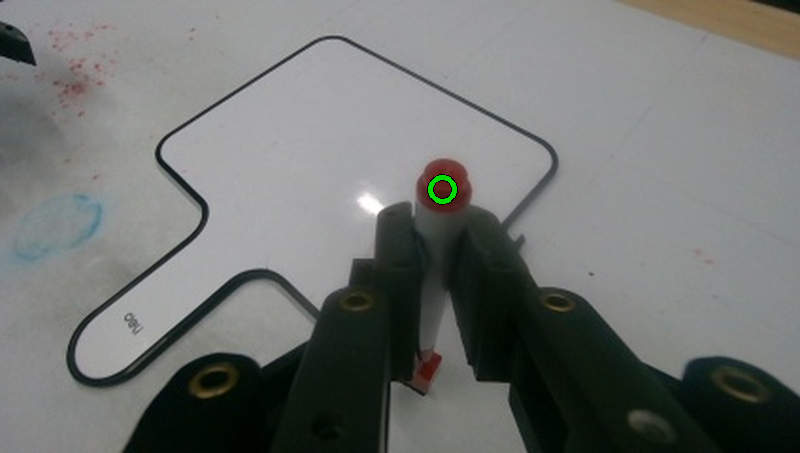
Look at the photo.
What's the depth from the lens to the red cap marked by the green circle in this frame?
That's 3.3 in.
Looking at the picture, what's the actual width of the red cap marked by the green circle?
Close to 0.4 in.
